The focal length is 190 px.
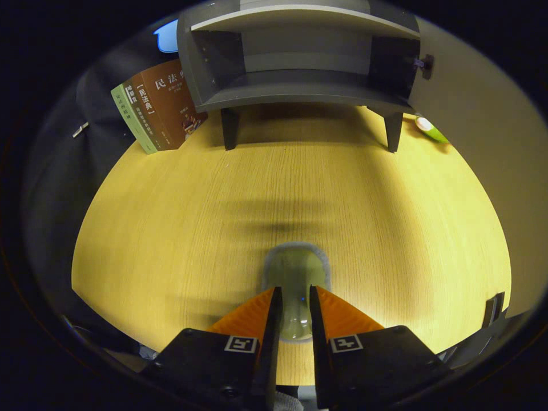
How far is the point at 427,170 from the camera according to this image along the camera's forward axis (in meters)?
0.13

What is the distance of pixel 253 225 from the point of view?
119 millimetres

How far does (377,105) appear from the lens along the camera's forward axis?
96mm

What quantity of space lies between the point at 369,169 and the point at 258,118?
131 millimetres

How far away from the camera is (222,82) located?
0.12 metres

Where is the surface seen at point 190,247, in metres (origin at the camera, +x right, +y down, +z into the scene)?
(-0.058, 0.032, 0.116)

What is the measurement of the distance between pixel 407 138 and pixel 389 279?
16.7 cm

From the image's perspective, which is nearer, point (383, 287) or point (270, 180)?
point (383, 287)

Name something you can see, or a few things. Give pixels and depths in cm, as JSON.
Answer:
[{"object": "mouse", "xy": [295, 279], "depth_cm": 9.8}, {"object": "wooden tabletop", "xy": [385, 217], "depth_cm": 11.1}, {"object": "grey cabinet", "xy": [298, 85], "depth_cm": 11.3}]

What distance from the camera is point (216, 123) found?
0.19 metres

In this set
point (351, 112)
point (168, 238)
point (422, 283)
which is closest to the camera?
point (422, 283)

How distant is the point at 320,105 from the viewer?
19.1 cm

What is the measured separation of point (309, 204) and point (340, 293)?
68 mm

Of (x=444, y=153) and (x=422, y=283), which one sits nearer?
(x=422, y=283)

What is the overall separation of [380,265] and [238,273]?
0.286 feet

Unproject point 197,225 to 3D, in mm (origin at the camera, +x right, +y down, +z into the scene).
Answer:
(-54, 16, 124)

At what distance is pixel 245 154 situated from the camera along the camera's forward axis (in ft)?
0.51

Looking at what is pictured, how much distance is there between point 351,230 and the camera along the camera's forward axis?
0.361ft
